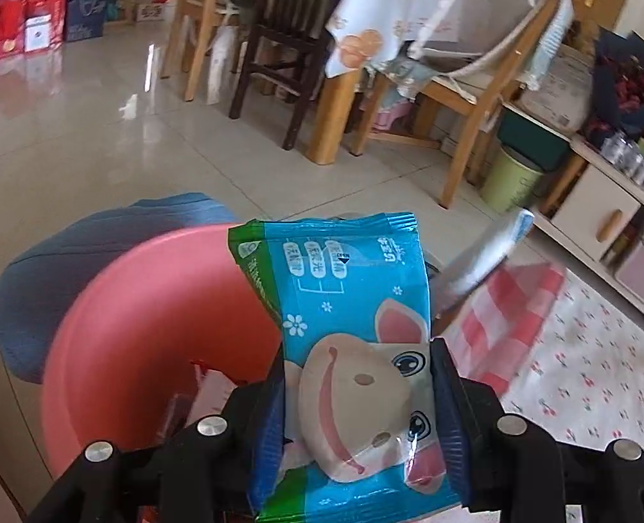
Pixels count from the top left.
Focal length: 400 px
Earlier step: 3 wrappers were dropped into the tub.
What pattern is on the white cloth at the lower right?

Small red floral print

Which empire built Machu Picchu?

Machu Picchu was built by the Inca Empire.

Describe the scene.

A black gripper holds a blue packet with a cartoon animal face over a pink tub. Behind it is a tiled room with wooden chairs, a table covered with a patterned cloth, and a white cabinet on the right. Red and blue bags or boxes sit at the top left.

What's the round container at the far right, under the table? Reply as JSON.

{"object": "green bin"}

How far away from the viewer does the spot at (87, 122) sit? Measure in mm. Roughly is fine.

1328

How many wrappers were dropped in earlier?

Earlier, 3 wrappers were dropped into the tub.

Work out which of the spot at (128, 437) and the spot at (364, 436) is closer to the camera.

spot at (364, 436)

The spot at (499, 207) or the pink bin at (112, 346), which one's closer?

pink bin at (112, 346)

